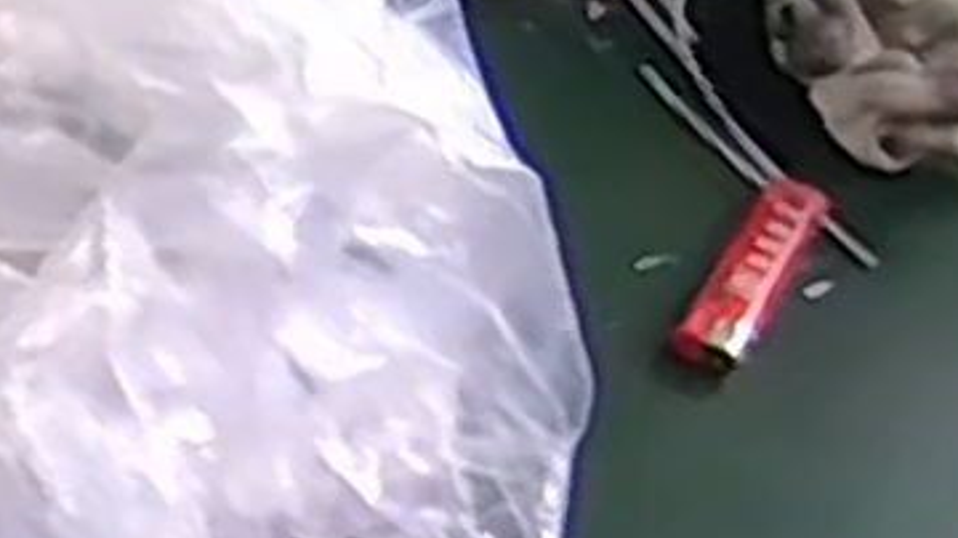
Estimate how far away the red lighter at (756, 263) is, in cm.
64.6
